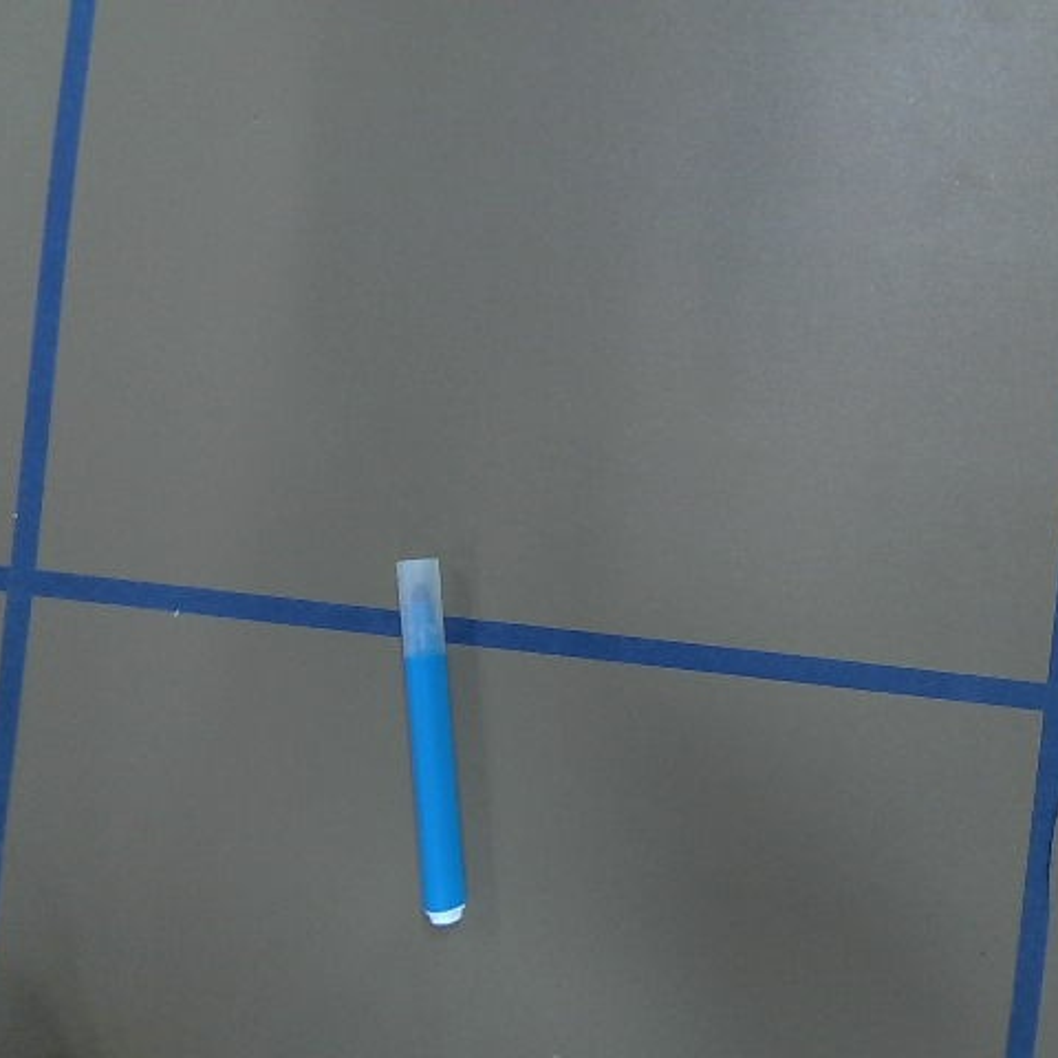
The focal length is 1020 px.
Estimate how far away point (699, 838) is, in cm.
37.6
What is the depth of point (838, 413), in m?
0.38
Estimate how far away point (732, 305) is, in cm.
37.9
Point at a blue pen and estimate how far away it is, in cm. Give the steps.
Position in the image: (422, 600)
Edges: (418, 561), (446, 924)
Span in the image = √((446 − 418)² + (924 − 561)²) = 364 px
Actual span ≈ 13.2 cm
Depth = focal length × actual span ÷ span in the image = 1020 × 13.2 ÷ 364 = 37.0 cm
